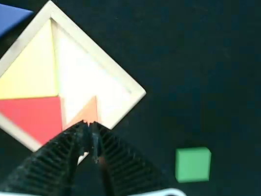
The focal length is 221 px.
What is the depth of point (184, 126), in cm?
24.3
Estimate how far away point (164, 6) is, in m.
0.212
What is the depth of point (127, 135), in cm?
23.9
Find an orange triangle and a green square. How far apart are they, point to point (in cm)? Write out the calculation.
Orange triangle: pixel (85, 113), depth ≈ 22.7 cm
Green square: pixel (193, 163), depth ≈ 24.4 cm
Difference in the image plane ≈ 13.0 cm
Depth difference = 24.4 − 22.7 = 1.7 cm
Total distance = √(difference in the image plane² + depth difference²) = √(13.0² + 1.7²) = 13.1 cm
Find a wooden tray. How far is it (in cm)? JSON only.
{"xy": [9, 52], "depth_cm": 20.7}
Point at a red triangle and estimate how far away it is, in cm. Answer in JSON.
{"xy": [28, 115], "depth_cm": 22.0}
